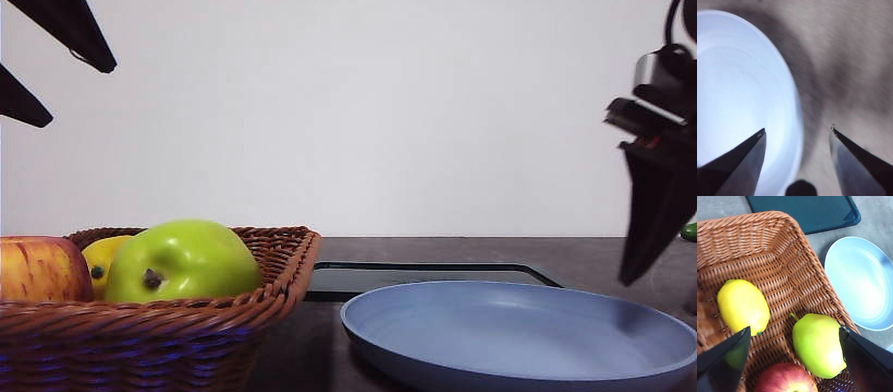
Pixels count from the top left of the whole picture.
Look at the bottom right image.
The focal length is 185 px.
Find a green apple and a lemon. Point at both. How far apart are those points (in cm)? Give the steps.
Green apple: pixel (818, 345), depth ≈ 23.4 cm
Lemon: pixel (742, 306), depth ≈ 21.8 cm
Difference in the image plane ≈ 10.3 cm
Depth difference = 23.4 - 21.8 = 1.6 cm
Total distance = √(difference in the image plane² + depth difference²) = √(10.3² + 1.6²) = 10.4 cm
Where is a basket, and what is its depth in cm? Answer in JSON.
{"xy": [784, 249], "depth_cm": 31.3}
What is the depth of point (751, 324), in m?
0.216
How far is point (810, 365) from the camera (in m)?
0.240
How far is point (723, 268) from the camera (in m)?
0.280
